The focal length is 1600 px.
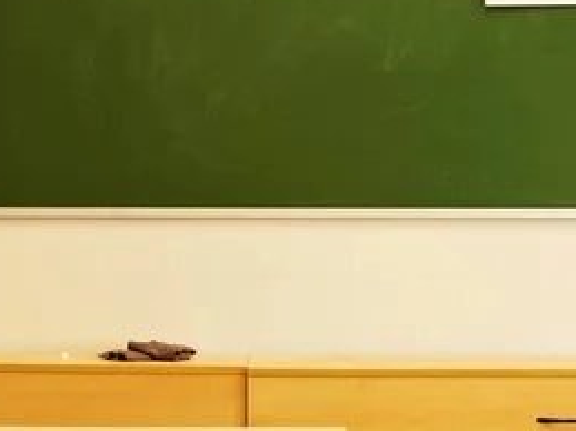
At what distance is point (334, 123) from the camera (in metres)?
4.54

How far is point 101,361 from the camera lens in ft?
14.2

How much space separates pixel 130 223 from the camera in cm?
456

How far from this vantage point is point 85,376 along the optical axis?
4286 millimetres

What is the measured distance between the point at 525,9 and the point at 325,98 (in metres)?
0.62

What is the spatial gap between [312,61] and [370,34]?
18 centimetres

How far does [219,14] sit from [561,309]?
1.28 meters

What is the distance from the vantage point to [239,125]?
14.9 ft

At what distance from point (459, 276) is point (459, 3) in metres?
0.78

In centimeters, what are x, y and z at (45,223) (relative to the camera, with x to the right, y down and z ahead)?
(-69, 2, 456)

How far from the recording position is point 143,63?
453cm

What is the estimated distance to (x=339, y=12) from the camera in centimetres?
452

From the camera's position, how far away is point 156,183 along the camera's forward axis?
4.54 metres

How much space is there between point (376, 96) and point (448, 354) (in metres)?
0.76

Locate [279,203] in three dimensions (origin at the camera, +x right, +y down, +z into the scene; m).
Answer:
(-0.03, -0.03, 4.55)

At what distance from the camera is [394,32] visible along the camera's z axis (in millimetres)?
4529

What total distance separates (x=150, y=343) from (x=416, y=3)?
4.00 feet

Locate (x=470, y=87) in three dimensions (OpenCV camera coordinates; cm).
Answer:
(52, -36, 455)
